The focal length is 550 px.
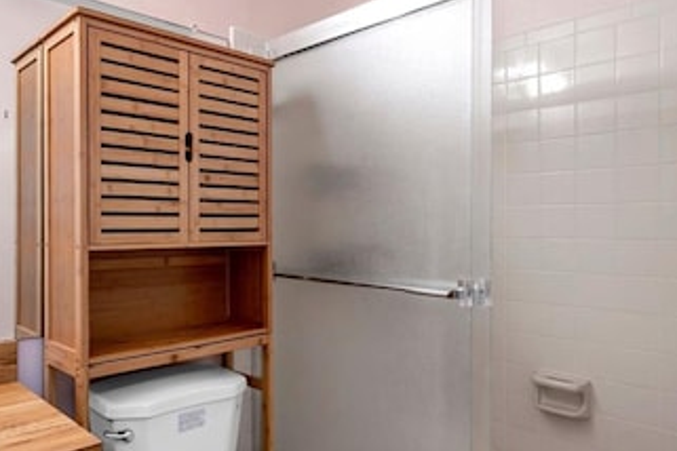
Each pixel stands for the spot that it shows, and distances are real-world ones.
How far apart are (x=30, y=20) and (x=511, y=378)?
1.97 m

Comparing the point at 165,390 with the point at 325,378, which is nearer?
the point at 165,390

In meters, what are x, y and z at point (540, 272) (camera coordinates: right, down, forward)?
(0.70, 0.17, 2.12)

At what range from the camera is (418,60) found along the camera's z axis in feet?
4.98

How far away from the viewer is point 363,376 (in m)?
1.70

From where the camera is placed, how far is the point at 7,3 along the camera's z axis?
1288 mm

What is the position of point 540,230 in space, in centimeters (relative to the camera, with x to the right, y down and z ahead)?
(70, 2, 212)

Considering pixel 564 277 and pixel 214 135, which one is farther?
pixel 564 277

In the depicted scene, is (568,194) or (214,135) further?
(568,194)

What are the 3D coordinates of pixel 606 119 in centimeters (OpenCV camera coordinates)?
(86, -35, 200)

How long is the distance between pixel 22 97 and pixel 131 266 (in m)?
0.53

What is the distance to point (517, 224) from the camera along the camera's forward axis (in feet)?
7.15

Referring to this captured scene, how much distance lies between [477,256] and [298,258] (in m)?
0.65

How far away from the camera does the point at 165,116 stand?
133 cm

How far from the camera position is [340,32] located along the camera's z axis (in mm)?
1696

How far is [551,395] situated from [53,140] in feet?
5.95

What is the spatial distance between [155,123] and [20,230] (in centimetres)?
43

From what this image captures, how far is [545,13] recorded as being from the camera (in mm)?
2096

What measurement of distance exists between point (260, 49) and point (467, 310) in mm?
1142

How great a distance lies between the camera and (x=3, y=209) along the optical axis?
126 cm

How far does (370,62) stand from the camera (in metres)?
1.63

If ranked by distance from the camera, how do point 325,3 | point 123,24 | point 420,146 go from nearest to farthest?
point 123,24 < point 420,146 < point 325,3

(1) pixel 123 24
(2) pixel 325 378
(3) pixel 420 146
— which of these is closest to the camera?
(1) pixel 123 24
